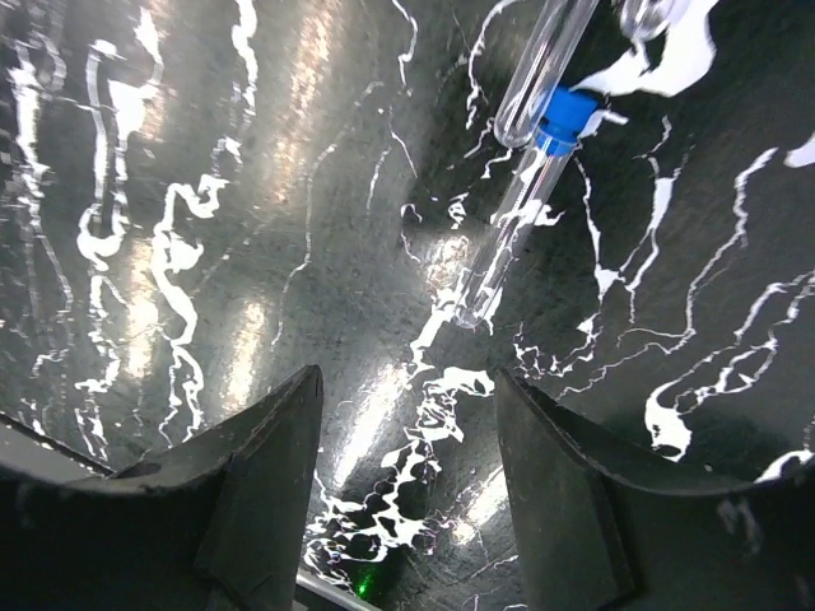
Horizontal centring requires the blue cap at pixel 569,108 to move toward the left.
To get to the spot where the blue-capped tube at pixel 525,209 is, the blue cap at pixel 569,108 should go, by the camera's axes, 1 centimetre to the left, 2 centimetres down and 3 centimetres forward.
